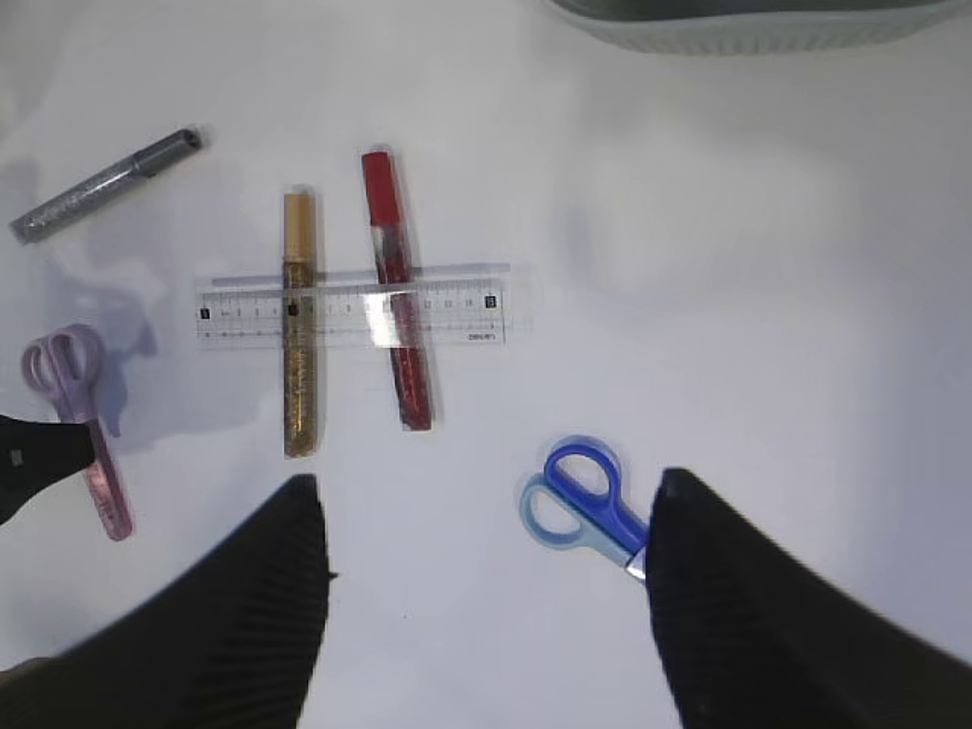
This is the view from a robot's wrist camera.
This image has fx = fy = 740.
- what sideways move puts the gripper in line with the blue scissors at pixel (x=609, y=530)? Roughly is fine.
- 59 millimetres right, roughly.
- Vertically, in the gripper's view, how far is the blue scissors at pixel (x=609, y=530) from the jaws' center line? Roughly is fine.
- You need 142 millimetres down.
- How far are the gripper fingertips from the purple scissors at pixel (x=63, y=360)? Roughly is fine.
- About 387 millimetres.
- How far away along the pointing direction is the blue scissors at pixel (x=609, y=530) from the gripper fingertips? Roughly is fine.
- 163 millimetres in the pointing direction.
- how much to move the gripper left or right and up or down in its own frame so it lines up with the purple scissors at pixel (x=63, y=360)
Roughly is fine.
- You'd move 232 millimetres left and 115 millimetres down.
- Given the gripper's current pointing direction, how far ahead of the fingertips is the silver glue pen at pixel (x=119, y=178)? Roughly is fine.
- Estimated 291 millimetres.
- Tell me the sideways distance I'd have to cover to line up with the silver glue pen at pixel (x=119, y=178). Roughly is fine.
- About 181 millimetres left.
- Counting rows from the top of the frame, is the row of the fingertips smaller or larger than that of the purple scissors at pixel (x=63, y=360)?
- The row number is larger for the fingertips.
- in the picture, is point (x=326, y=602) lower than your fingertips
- Yes.
